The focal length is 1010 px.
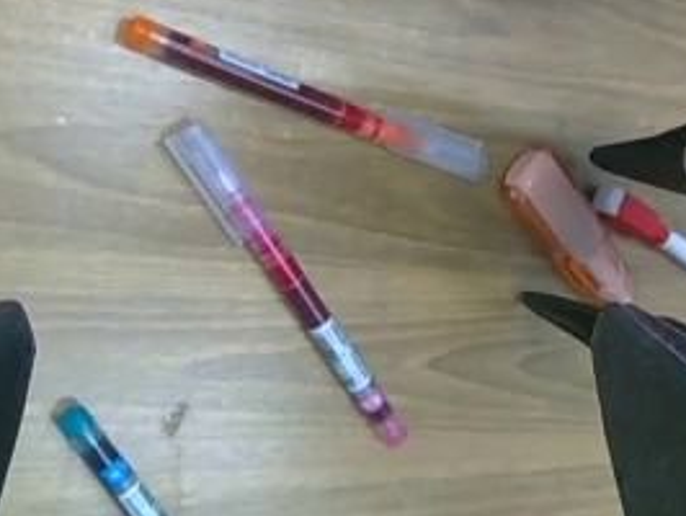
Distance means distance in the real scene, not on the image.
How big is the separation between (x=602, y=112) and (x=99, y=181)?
21.5 cm

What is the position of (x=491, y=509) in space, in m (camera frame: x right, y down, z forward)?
(0.060, 0.101, 0.412)

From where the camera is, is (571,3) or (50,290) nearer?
(50,290)

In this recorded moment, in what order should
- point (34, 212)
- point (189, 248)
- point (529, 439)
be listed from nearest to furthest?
point (34, 212) < point (189, 248) < point (529, 439)

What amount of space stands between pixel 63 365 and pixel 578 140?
22.4 centimetres

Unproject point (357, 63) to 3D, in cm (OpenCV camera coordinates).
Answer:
(0.5, -6.9, 35.4)

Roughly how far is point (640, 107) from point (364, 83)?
0.14 m

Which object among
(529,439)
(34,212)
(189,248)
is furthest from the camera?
(529,439)

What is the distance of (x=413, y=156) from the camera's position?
1.202 ft

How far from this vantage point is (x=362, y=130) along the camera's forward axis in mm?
350

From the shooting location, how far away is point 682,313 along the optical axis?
457 mm

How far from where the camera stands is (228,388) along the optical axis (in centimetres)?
34.4

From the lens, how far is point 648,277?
0.44m

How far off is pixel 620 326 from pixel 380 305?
0.770 feet

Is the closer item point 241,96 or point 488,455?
point 241,96

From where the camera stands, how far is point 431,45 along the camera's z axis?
36.9cm

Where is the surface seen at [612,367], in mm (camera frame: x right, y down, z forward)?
(38, 15, 142)

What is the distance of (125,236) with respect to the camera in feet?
1.04

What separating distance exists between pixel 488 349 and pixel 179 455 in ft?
0.43

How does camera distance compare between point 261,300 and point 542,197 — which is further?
point 542,197

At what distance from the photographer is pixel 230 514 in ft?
1.15

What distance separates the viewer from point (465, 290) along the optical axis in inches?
15.39

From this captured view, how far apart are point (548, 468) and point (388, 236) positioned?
13.0 cm
